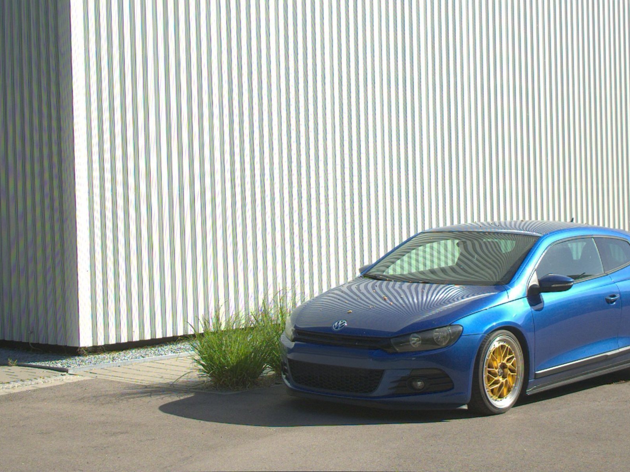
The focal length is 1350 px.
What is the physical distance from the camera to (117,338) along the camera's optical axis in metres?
13.3

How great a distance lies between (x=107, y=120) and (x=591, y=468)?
6.72 m

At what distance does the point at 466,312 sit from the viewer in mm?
9726

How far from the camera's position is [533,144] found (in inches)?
728

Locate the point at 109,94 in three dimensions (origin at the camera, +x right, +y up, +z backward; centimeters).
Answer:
(-202, 138, -1319)

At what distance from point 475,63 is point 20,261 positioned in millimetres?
6809

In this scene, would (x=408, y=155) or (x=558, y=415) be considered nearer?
(x=558, y=415)

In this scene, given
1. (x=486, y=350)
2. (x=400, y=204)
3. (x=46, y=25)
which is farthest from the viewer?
(x=400, y=204)

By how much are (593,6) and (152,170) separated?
8706 millimetres

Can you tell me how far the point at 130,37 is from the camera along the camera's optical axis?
527 inches

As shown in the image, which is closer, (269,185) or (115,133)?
(115,133)

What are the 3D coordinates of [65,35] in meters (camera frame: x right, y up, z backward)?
(-2.42, 1.94, -13.04)

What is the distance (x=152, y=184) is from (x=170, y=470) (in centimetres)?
601

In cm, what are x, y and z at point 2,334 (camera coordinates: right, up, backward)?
(-325, -102, -1396)

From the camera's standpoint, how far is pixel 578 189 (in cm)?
1928

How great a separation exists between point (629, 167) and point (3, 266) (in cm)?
1029

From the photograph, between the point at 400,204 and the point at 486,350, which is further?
the point at 400,204

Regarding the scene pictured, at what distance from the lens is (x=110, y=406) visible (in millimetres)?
10565

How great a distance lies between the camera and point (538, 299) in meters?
10.2

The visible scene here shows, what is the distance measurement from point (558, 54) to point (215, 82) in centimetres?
658

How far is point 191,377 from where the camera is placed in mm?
12076

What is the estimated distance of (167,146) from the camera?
13739 mm

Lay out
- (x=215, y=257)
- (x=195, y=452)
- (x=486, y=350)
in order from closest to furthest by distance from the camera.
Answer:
(x=195, y=452)
(x=486, y=350)
(x=215, y=257)
